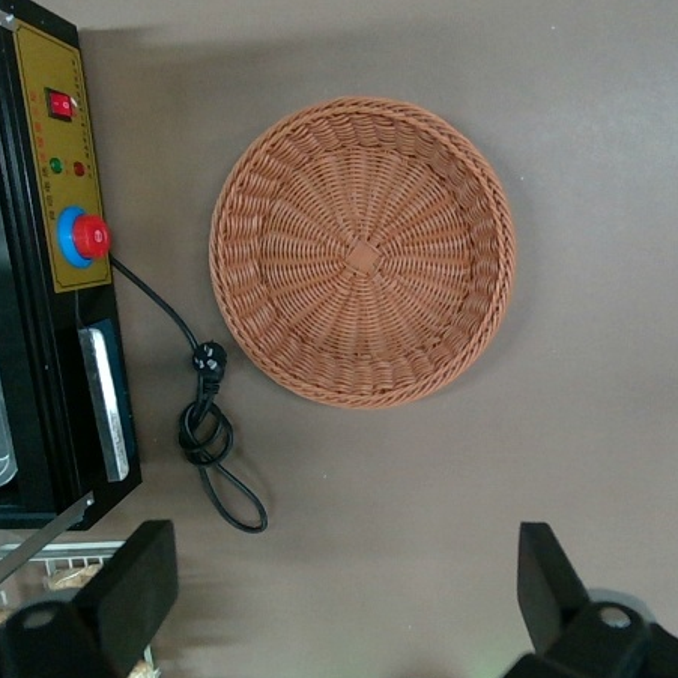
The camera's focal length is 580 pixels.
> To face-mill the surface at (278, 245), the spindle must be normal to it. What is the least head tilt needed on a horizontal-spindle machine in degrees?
88 deg
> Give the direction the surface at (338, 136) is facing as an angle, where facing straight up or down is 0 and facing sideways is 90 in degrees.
54 deg
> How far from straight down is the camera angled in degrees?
14 deg
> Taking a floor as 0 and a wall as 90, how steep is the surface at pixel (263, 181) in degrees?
53 deg
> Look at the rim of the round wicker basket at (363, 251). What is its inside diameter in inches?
10.8 inches
